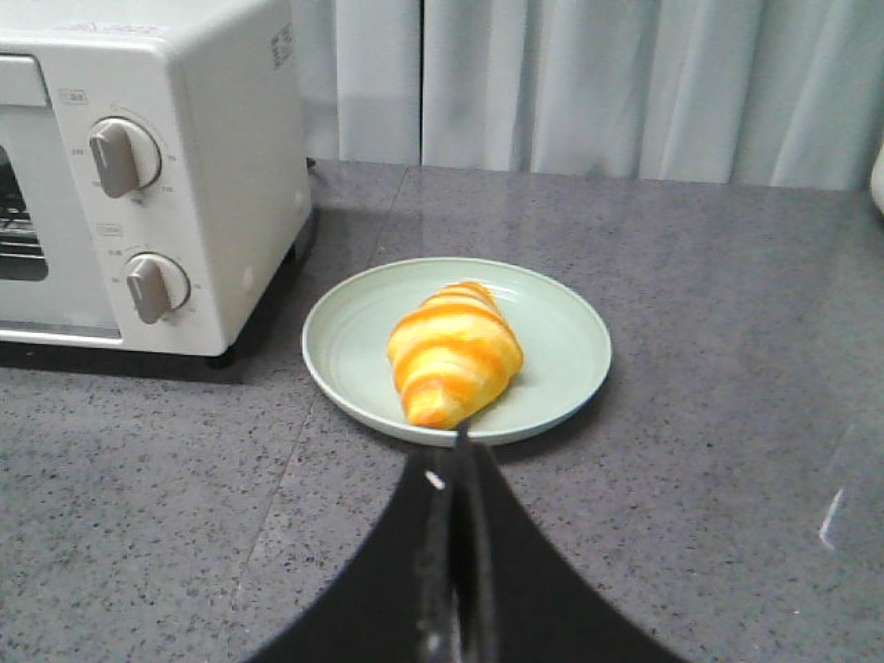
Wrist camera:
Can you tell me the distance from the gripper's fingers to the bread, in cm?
26.9
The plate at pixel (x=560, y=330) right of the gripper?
Yes.
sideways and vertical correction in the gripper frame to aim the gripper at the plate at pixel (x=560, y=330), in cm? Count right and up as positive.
[7.8, -10.2]
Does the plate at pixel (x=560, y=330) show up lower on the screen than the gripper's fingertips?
No.
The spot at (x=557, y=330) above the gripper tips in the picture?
Yes.
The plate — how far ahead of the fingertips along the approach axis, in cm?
33.4
